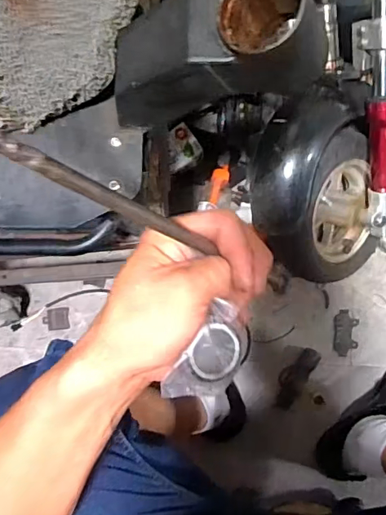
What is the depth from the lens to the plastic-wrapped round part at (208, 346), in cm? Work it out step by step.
Edge pixels: (230, 303), (169, 398)
Real span across the view ≈ 7.8 cm
Apparent span = √((230 - 169)² + (398 - 303)²) = 113 px
Focal length ≈ 490 px
Distance = focal length · real span / apparent span = 490 · 7.8 / 113 = 33.8 cm
